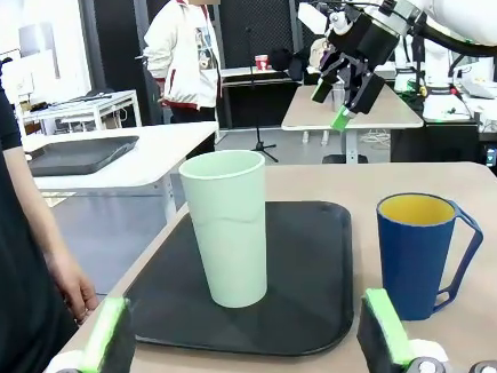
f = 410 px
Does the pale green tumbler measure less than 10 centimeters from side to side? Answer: yes
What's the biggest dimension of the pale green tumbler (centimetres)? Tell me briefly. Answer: Estimated 17.2 centimeters.
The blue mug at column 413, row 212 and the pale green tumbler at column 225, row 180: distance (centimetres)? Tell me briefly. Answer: Somewhere around 19.9 centimeters.
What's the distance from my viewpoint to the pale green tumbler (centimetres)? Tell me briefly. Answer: Its depth is about 38.0 centimeters.
